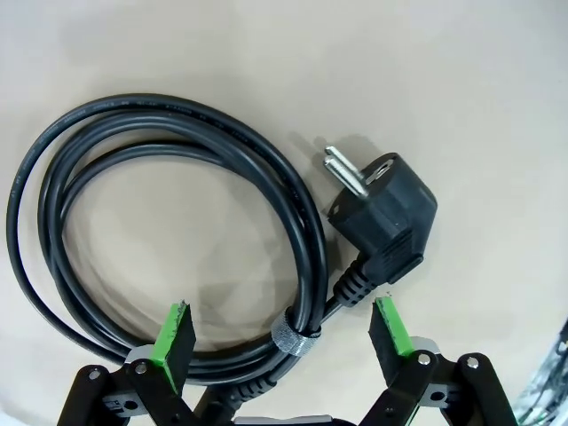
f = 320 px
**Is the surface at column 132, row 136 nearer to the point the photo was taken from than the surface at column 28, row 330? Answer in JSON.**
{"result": true}

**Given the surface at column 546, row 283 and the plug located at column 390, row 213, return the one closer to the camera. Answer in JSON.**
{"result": "plug located at column 390, row 213"}

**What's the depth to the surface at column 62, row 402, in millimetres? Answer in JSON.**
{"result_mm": 191}

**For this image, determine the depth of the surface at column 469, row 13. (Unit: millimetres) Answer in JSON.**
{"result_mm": 105}

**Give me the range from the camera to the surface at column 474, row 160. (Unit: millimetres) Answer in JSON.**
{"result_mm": 128}

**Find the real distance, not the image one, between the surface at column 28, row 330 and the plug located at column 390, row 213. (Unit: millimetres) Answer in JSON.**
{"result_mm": 234}

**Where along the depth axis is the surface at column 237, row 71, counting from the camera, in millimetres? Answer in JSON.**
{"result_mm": 115}

